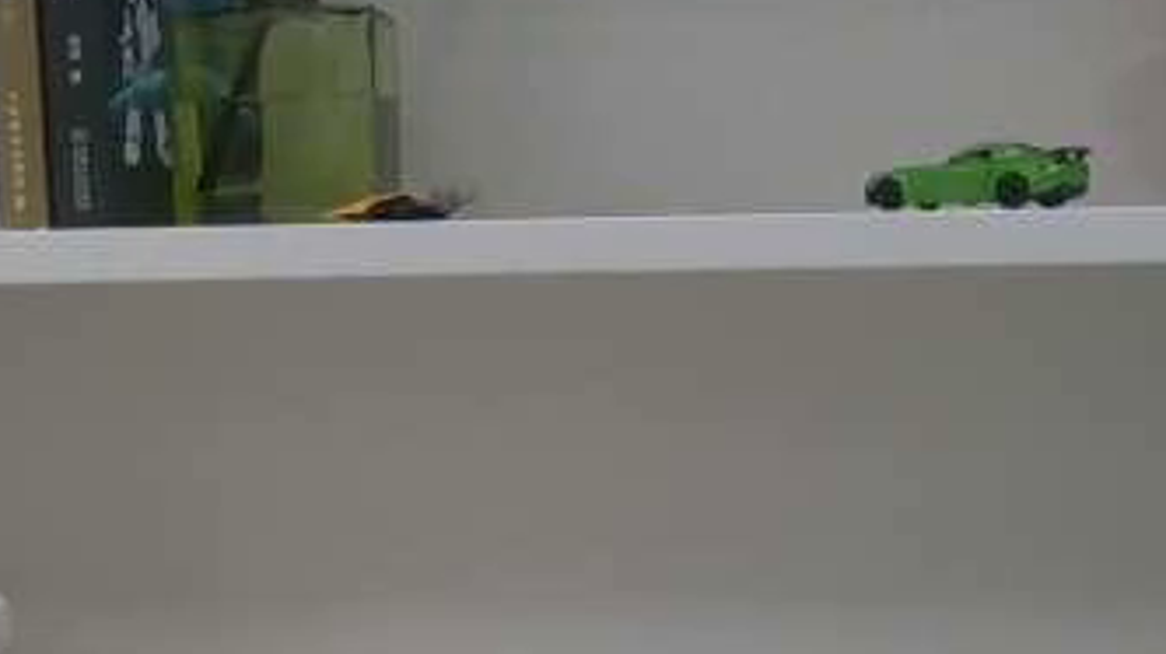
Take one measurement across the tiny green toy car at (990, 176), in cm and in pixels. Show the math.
True size ≈ 7.9 cm
Endpoints: (869, 180), (1090, 174)
Size in pixels = sqrt((1090 - 869)^2 + (180 - 174)^2) = 221 px
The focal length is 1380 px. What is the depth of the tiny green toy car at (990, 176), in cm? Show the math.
Depth = focal length * true size / size in pixels = 1380 * 7.9 / 221 = 49.3 cm
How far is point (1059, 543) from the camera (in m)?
0.69
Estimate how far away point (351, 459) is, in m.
0.72
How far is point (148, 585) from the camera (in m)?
0.73
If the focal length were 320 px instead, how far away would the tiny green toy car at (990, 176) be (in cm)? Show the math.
Depth = focal length * true size / size in pixels = 320 * 7.9 / 221 = 11.4 cm
